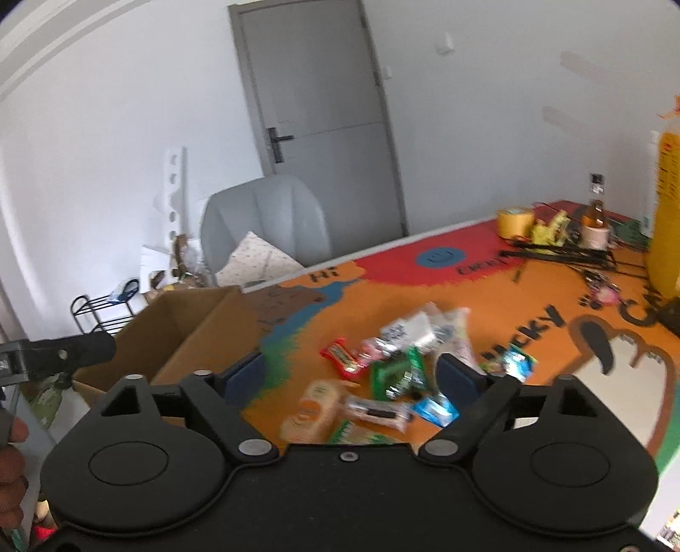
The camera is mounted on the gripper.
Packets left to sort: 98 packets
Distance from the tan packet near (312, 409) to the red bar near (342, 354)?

9 cm.

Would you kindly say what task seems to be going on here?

Probably sorting or packing small packets

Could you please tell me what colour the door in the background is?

The door is grey.

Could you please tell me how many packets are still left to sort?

98 packets

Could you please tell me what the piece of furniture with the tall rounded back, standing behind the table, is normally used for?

Sitting on

